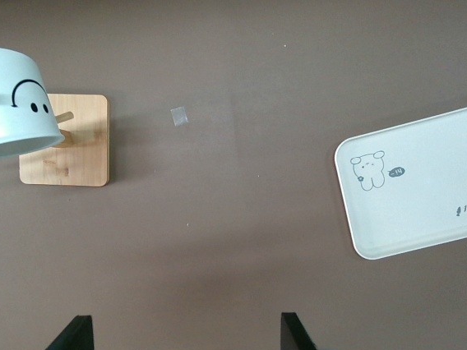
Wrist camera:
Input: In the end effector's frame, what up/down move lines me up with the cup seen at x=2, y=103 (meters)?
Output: Shift 0.139 m up.
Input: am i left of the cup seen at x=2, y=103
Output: nope
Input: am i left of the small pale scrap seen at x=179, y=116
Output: nope
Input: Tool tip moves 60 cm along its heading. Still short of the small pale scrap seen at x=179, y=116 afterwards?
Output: nope
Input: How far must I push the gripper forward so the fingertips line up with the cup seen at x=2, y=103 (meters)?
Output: 0.133 m in the pointing direction.
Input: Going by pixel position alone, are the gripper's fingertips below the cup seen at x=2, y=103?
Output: Yep.
